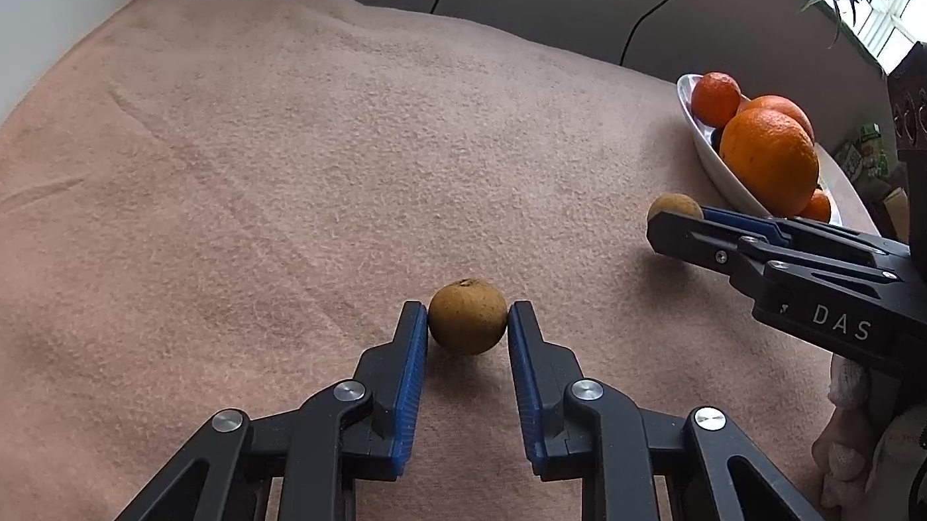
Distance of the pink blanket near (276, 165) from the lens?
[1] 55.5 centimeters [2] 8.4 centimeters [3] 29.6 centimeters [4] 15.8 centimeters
4

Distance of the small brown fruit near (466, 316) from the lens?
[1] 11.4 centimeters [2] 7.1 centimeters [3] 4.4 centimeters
1

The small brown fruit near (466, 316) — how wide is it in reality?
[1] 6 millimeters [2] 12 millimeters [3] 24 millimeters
3

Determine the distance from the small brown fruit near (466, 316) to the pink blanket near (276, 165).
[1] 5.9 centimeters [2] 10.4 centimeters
2

